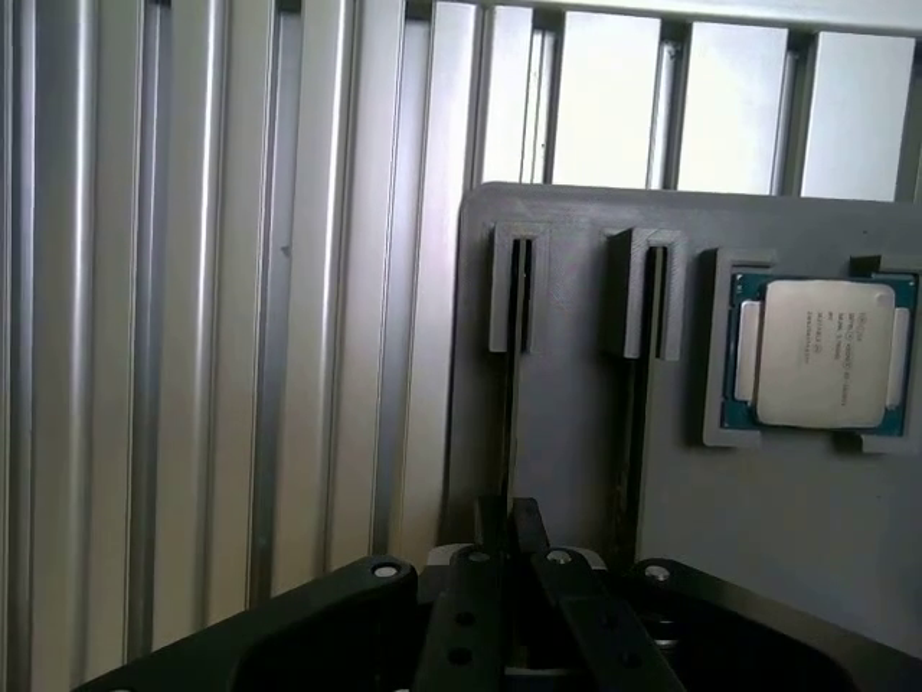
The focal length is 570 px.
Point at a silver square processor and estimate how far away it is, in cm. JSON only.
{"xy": [827, 330], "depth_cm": 15.9}
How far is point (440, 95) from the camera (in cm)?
17.5
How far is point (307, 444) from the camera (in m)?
0.183
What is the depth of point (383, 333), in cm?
18.1
